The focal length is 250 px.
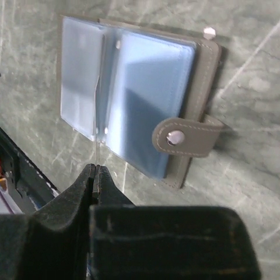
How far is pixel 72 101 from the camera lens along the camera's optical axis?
0.230m

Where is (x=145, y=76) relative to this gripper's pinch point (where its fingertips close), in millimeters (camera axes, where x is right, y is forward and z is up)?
(28, 24, 61)

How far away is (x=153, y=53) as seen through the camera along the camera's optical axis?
16.2 cm

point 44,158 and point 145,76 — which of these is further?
point 44,158

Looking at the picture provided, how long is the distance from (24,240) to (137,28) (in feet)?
0.561

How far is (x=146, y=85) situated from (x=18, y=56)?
0.724 ft

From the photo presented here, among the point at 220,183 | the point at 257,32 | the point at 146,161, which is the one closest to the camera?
the point at 257,32

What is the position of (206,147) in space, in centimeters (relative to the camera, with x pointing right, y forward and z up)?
(3.7, 14.7, -0.4)

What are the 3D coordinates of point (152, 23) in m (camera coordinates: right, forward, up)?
(0.008, 0.170, 0.077)

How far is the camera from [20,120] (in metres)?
0.354

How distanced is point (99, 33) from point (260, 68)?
113 mm

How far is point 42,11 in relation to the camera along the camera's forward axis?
24.9cm

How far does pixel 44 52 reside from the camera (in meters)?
0.266

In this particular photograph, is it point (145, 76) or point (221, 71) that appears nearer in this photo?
point (221, 71)

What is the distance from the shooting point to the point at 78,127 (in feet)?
0.763

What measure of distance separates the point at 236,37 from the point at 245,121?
0.045 metres

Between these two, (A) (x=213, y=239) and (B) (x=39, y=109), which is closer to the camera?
(A) (x=213, y=239)

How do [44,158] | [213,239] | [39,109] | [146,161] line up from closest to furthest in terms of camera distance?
[213,239] → [146,161] → [39,109] → [44,158]

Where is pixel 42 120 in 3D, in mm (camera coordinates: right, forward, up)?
(-123, 306, 25)

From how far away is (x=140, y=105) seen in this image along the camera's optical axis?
182 millimetres

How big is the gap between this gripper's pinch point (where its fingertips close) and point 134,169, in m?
0.074

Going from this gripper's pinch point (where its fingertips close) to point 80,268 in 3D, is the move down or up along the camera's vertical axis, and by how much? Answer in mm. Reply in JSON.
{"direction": "down", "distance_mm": 16}

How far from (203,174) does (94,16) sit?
149 mm

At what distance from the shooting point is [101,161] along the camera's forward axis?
0.247 m

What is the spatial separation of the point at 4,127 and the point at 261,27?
0.404m

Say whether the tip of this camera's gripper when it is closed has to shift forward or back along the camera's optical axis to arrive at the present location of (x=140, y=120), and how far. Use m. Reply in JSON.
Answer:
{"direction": "forward", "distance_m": 0.038}

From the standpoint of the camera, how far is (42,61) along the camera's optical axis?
273 millimetres
